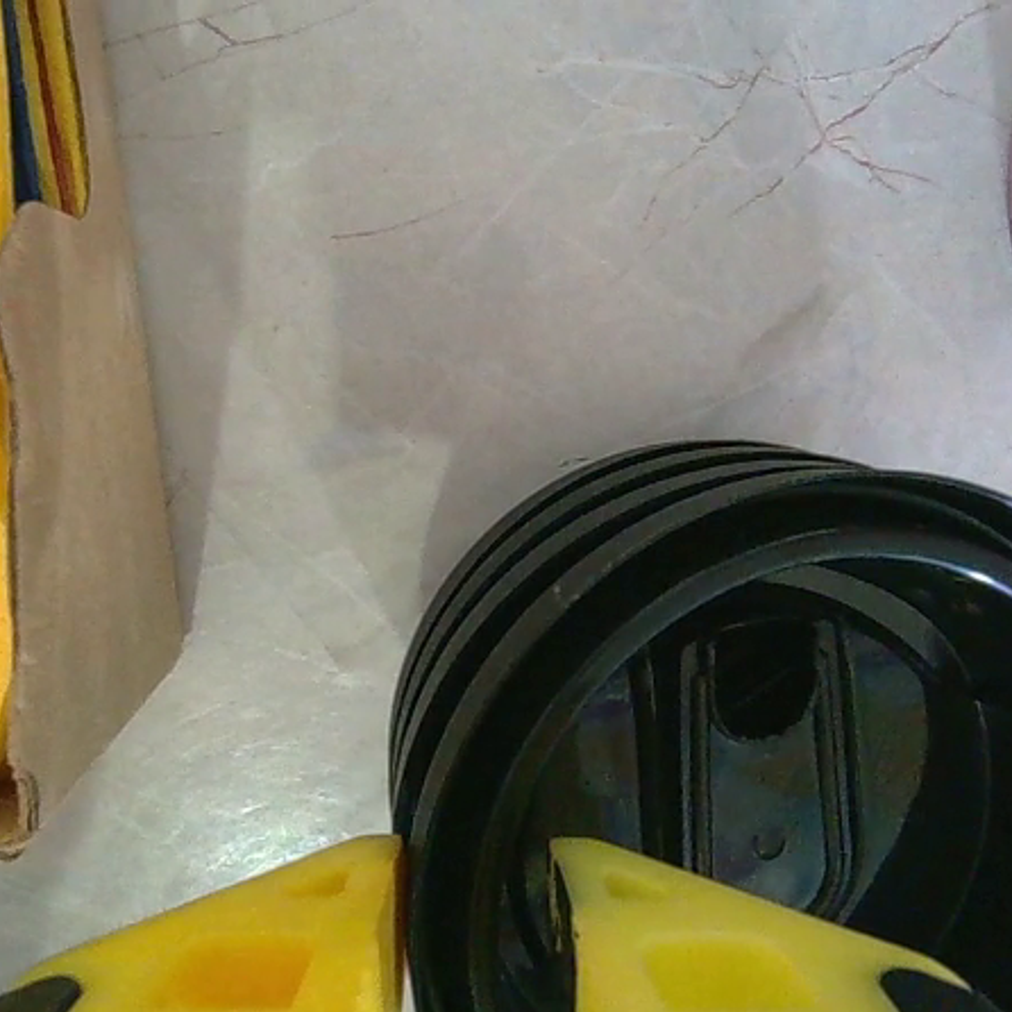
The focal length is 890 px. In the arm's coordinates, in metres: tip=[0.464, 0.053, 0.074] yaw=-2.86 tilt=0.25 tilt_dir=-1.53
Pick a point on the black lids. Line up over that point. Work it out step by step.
Black lids: pixel (815, 704)
Where the gripper would land: (477, 883)
Offset right in the image ≈ 0.045 m
Offset up in the image ≈ 0.009 m
Image right, in the arm's axes = (cos(yaw), sin(yaw)) = (cos(-2.86), sin(-2.86)) = (-0.961, -0.278)
Image up, in the arm's axes = (-sin(yaw), cos(yaw)) = (0.278, -0.961)
Move = offset right · image right + offset up · image up = 0.045 · (-0.961, -0.278) + 0.009 · (0.278, -0.961) = (-0.041, -0.021) m
Target = tip + move = (0.464, 0.053) + (-0.041, -0.021) = (0.423, 0.032) m
Length of the move = √((-0.041)² + (-0.021)²) = 0.046 m
Lined up to begin with (within 0.02 m)? 0.046 ≥ 0.02, so no
